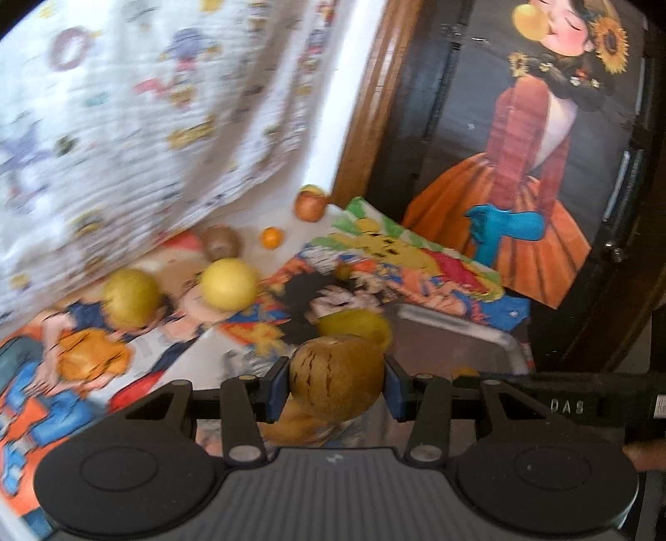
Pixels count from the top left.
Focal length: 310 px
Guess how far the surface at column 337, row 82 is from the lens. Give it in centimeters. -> 57 cm
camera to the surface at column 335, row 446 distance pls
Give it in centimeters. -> 20 cm
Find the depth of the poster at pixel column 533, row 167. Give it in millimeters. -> 686 mm
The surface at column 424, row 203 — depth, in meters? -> 0.84 m
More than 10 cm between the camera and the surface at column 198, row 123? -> yes
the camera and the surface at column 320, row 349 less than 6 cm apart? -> no
